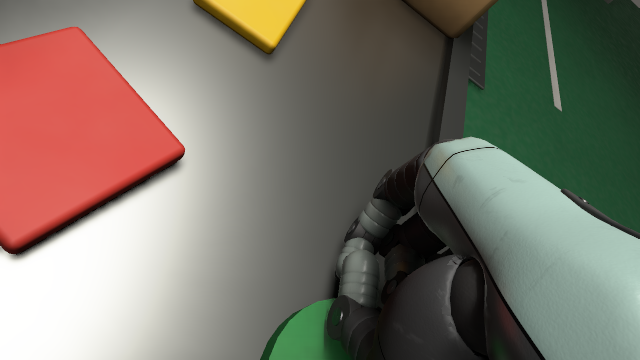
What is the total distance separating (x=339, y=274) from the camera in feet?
0.591

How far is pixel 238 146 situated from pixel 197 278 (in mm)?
66

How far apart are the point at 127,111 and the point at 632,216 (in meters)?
3.108

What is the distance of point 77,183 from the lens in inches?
5.59

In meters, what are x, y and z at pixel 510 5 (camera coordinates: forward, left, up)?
(3.145, -1.450, 1.329)

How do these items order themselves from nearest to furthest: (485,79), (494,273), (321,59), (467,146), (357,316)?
(494,273) → (467,146) → (357,316) → (321,59) → (485,79)

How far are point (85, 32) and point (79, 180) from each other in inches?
3.04

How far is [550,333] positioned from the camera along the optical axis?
7.0 cm

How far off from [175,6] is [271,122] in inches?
3.09

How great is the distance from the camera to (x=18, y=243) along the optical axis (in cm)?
12.6

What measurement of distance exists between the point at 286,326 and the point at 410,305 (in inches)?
2.79

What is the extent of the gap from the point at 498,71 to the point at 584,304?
2.715 m

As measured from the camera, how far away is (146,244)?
6.04 inches

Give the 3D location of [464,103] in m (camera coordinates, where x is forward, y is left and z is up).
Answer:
(0.313, -0.110, 0.058)

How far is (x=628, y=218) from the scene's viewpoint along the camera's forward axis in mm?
2491

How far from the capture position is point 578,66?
3323mm

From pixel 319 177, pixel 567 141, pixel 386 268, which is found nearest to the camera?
pixel 386 268

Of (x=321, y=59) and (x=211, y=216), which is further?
(x=321, y=59)

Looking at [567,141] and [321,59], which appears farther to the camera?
[567,141]

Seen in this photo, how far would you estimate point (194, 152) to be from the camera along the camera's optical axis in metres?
0.181

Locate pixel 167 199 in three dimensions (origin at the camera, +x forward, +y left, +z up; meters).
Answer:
(0.165, 0.061, -0.008)

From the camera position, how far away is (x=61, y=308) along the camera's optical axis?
0.430 ft

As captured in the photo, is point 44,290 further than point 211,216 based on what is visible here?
No
